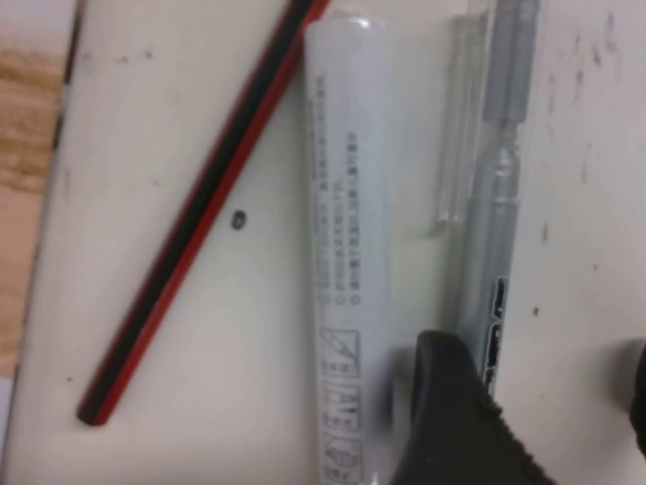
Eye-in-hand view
How much distance lies between the thin red pencil at (198, 217) and the flat white strip at (347, 231), point to point? Answer: That's roughly 3.2 centimetres.
Q: distance between the spot at pixel (436, 322) and the spot at pixel (171, 276)? Answer: That's roughly 5.5 centimetres.
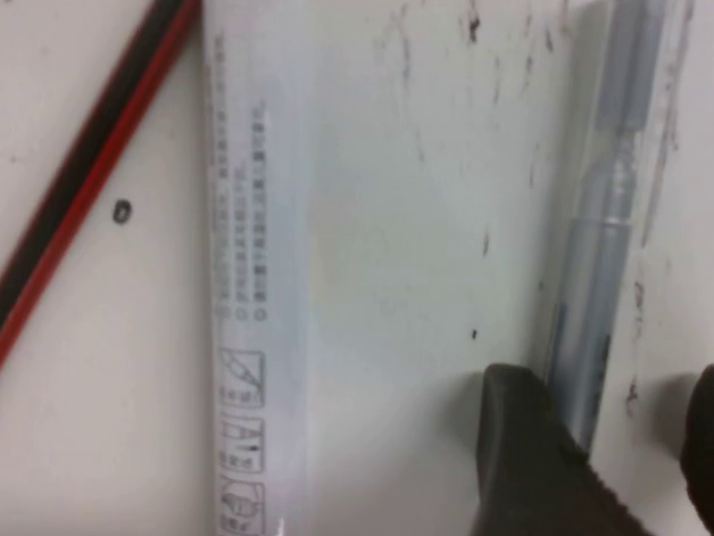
How much distance lies between the spot at pixel (74, 246) and the spot at pixel (433, 232), point to point? Answer: That's roughly 5.9 centimetres.
Q: distance between the spot at pixel (445, 495) and the spot at pixel (372, 258)? Answer: That's roughly 4.5 centimetres.
